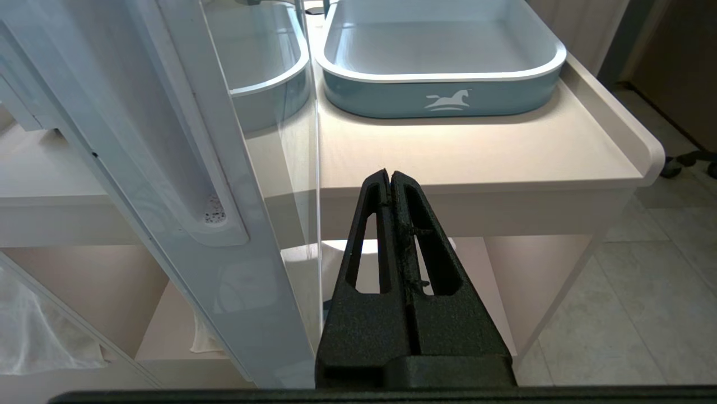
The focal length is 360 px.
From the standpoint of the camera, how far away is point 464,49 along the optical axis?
2.052 feet

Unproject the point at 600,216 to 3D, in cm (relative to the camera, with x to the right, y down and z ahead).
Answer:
(29.3, 1.6, 44.1)

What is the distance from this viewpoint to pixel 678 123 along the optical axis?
1.819 metres

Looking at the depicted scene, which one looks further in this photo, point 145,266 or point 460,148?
point 145,266

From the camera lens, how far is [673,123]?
6.064 ft

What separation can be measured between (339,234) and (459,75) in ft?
0.803

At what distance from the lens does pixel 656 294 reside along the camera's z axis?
1.231 m

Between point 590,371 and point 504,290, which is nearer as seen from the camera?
point 504,290

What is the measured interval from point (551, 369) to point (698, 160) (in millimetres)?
1146

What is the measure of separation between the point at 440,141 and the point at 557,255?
29.4 cm

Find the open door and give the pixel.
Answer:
(185, 185)

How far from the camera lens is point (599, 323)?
1.179 meters

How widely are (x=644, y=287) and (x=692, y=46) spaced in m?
1.264

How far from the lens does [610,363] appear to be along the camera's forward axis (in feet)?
3.606

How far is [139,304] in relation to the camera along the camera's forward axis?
0.795 meters

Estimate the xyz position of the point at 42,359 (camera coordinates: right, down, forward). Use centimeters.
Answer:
(-67.2, 33.0, 77.6)

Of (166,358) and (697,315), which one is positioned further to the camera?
(697,315)

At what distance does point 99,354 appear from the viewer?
0.778 metres
